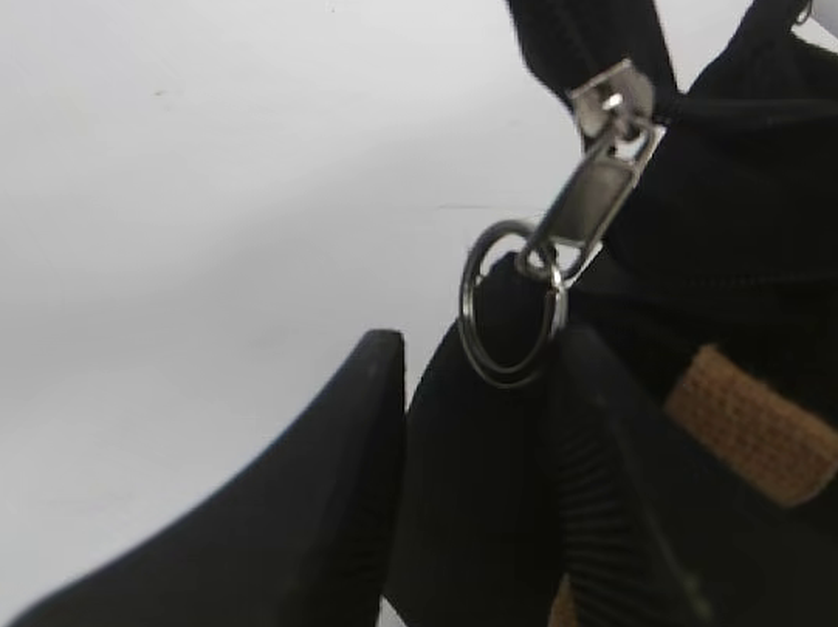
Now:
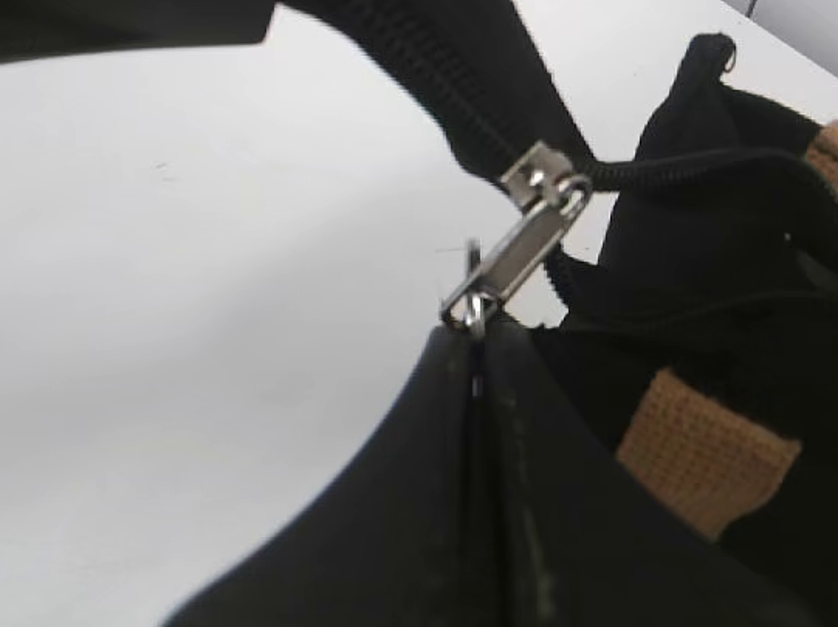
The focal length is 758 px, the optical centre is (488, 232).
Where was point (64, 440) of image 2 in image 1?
[39, 367]
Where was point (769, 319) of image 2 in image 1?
[833, 295]
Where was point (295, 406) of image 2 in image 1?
[283, 352]
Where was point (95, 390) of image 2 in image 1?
[75, 319]
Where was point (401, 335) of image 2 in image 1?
[399, 289]
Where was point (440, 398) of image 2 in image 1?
on the gripper
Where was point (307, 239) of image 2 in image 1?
[308, 181]
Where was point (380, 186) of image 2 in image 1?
[388, 134]
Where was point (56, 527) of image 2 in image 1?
[25, 456]
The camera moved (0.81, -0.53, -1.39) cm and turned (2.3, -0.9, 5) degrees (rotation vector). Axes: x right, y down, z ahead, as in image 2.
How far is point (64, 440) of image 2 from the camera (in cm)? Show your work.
Match in image 1: (39, 367)
Lens distortion: small
With the camera's turn undone = (39, 367) rotated by (-2.3, 0.9, -5) degrees = (66, 435)
Disparity in y = 435 - 440 = -5 px, too small to triangulate
Depth by eye ~ 30.5 cm
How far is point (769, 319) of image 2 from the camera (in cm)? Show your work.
Match in image 1: (833, 295)
Lens distortion: small
With the camera's turn undone = (833, 295) rotated by (-2.3, 0.9, -5) degrees = (854, 295)
Disparity in x = 854 - 769 = 85 px
Pixels from centre = 854 - 488 = 366 px
Depth = (focal length * move right - pixels from centre * move ahead) / disparity = (758 * 0.81 - 366 * (-1.39)) / 85 = (613.98 - (-508.74)) / 85 = 1122.72 / 85 = 13.2 cm
